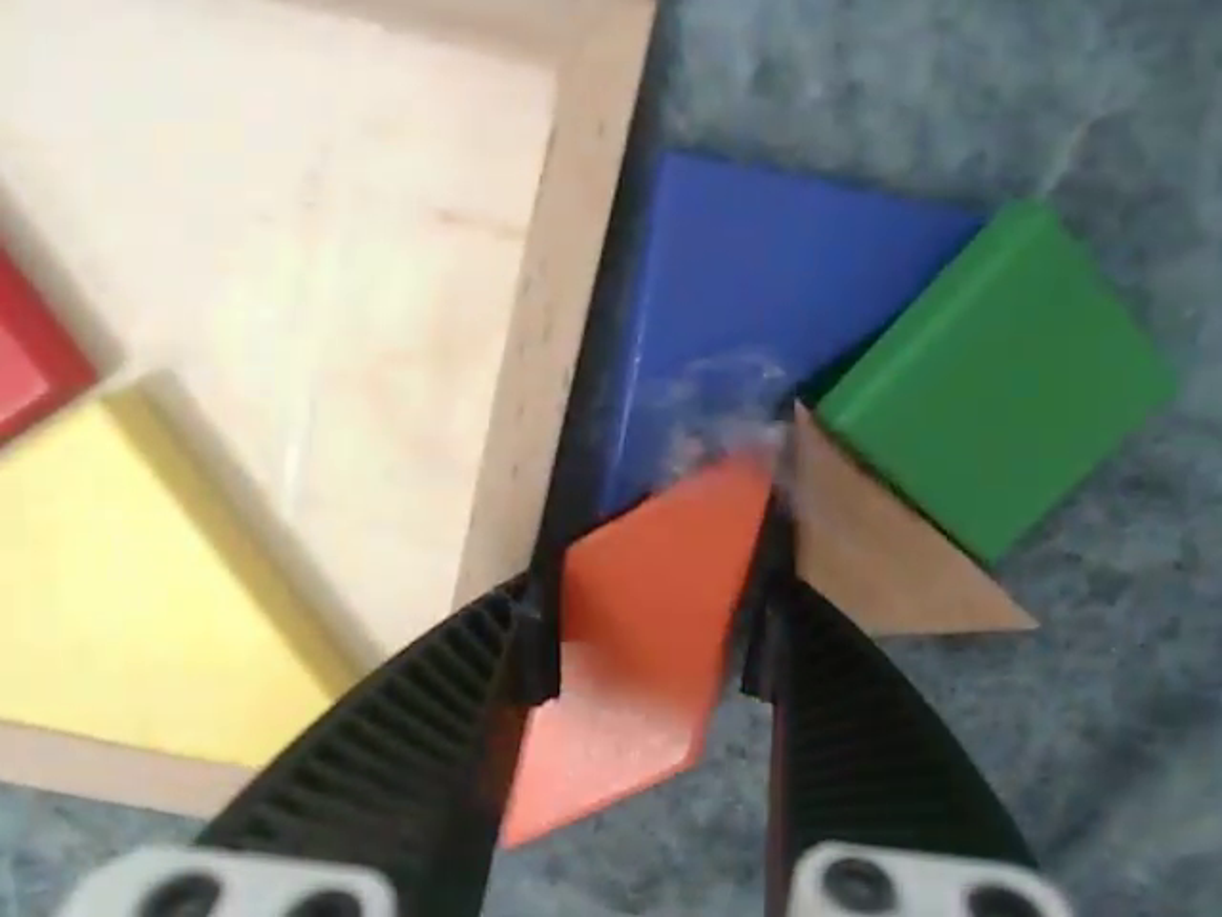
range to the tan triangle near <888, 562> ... 12 cm.
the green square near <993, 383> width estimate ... 4 cm.
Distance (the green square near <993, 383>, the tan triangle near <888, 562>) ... 3 cm.
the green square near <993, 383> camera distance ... 11 cm.
